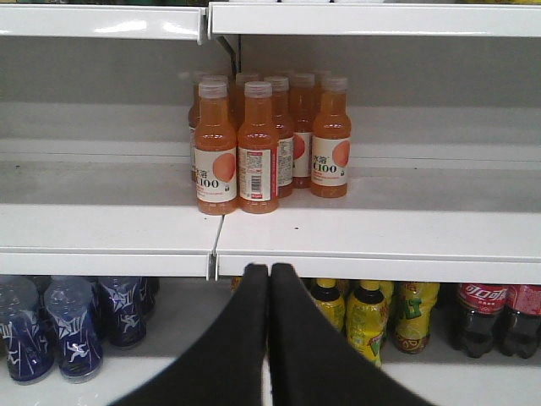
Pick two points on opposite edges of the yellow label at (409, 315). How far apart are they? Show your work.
Actual span ≈ 5.5 cm
Edge pixels: (397, 314), (428, 318)
Span in pixels = √((428 − 397)² + (318 − 314)²) = 31 px
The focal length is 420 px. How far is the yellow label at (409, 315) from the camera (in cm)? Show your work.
Distance from the camera = focal length × actual span ÷ span in pixels = 420 × 5.5 ÷ 31 = 74.5 cm
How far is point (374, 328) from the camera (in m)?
0.67
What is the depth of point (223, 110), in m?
0.60
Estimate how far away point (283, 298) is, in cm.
9.5
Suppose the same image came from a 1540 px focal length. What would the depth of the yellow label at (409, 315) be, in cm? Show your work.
Distance from the camera = focal length × actual span ÷ span in pixels = 1540 × 5.5 ÷ 31 = 273.2 cm
